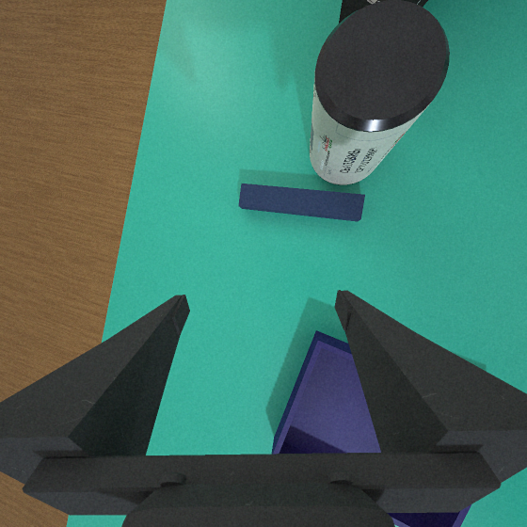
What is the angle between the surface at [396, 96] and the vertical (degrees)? 90
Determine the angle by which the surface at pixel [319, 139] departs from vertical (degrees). 0
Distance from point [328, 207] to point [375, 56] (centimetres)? 11.7
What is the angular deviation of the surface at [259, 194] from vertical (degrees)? 90
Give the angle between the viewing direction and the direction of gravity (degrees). 10
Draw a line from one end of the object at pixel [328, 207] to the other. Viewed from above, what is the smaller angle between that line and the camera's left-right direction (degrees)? 8
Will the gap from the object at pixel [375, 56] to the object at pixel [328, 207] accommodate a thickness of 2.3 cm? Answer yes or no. no
